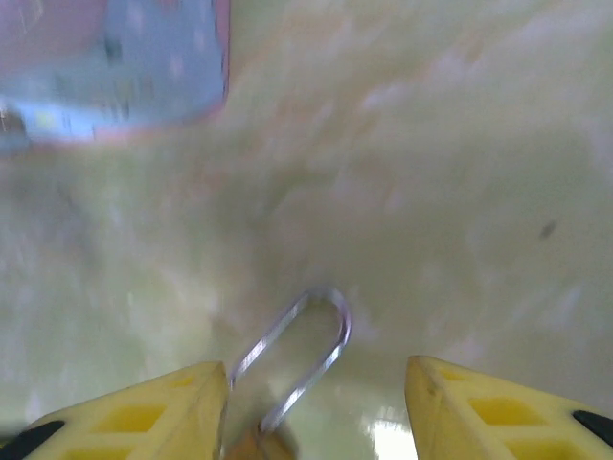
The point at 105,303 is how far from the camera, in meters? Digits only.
0.176
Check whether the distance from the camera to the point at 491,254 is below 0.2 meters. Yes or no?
Yes.
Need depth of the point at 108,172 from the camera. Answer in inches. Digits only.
7.1
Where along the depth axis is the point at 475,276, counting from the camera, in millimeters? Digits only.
113
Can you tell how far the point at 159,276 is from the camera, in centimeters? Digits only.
16.4
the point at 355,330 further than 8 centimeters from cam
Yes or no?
Yes.
